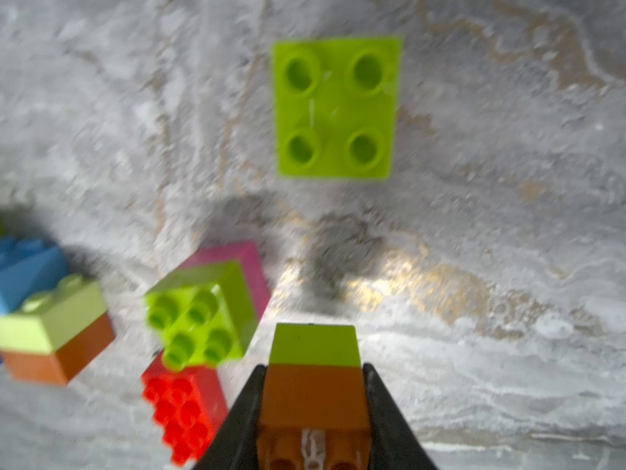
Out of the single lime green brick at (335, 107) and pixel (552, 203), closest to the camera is the single lime green brick at (335, 107).
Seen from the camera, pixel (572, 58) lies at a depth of 9 centimeters.
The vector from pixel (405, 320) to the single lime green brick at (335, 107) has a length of 10 centimeters.
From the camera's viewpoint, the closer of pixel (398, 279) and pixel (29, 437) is pixel (398, 279).
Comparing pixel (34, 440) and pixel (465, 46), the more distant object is pixel (34, 440).
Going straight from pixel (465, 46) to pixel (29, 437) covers 36 centimeters.
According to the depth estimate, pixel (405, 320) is 13 centimeters from the camera.
